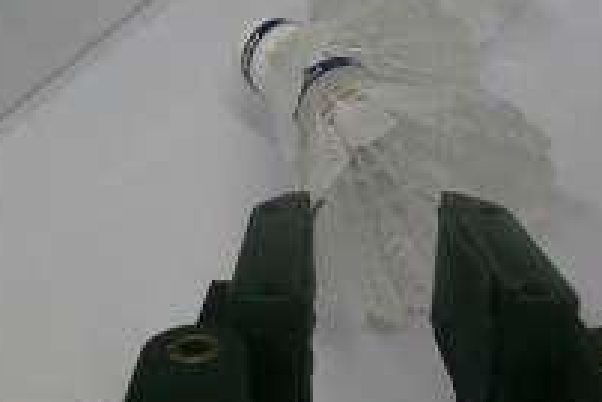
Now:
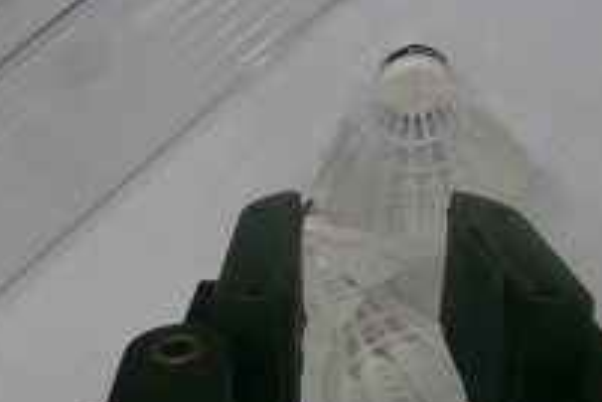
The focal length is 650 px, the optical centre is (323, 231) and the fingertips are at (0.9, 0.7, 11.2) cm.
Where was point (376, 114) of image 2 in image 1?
out of view
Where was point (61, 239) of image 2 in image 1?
[45, 84]
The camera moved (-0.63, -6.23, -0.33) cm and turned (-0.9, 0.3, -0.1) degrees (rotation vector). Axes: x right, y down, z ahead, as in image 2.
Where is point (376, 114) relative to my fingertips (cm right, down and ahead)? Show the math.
Match in image 1: out of view, so can't triangulate
Depth by eye: about 19.7 cm
Right of the camera = (x - centre x) * depth / focal length = (376 - 323) * 19.7 / 650 = 1.6 cm
Down from the camera = (y - centre y) * depth / focal length = (114 - 231) * 19.7 / 650 = -3.5 cm
Offset = (right, down, depth) - fingertips = (1.6, -3.5, 19.7) - (0.9, 0.7, 11.2) = (0.7, -4.2, 8.5) cm
Between the fingers? no
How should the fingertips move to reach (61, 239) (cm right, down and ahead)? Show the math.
Match in image 1: (45, 84)
Lens distortion: small
Without the rotation = (45, 84) rotated by (0.9, -0.3, 0.1) degrees = (40, 72)
Disparity in y = 72 - 239 = -167 px
Pixels from centre = 72 - 231 = -159 px
Depth = (focal length * move down - pixels from centre * move ahead) / disparity = (650 * (-6.23) - (-159) * (-0.33)) / (-167) = (-4049.5 - 52.47) / (-167) = -4101.97 / (-167) = 24.6 cm
Right of the camera = (x - centre x) * depth / focal length = (61 - 323) * 24.6 / 650 = -9.9 cm
Down from the camera = (y - centre y) * depth / focal length = (239 - 231) * 24.6 / 650 = 0.3 cm
Offset = (right, down, depth) - fingertips = (-9.9, 0.3, 24.6) - (0.9, 0.7, 11.2) = (-10.8, -0.4, 13.4) cm
Between the fingers? no
